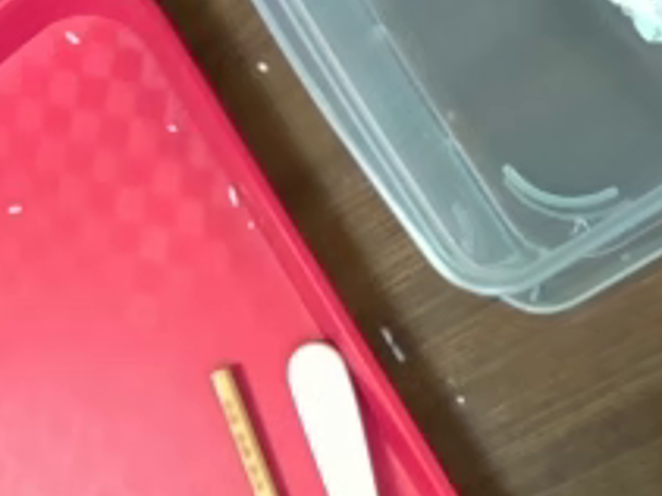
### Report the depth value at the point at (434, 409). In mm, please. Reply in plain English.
From the viewpoint of this photo, the point at (434, 409) is 355 millimetres away.

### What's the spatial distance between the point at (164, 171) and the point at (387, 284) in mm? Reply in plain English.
Taking depth into account, the point at (164, 171) and the point at (387, 284) are 96 millimetres apart.

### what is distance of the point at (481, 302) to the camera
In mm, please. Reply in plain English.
From the viewpoint of this photo, the point at (481, 302) is 352 millimetres away.

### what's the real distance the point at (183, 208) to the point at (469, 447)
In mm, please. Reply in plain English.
Between the point at (183, 208) and the point at (469, 447), the distance is 138 millimetres.

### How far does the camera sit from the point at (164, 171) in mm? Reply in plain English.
The distance from the camera to the point at (164, 171) is 391 millimetres.

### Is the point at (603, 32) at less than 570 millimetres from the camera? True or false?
True

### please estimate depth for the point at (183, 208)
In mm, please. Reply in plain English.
The camera is separated from the point at (183, 208) by 388 millimetres.

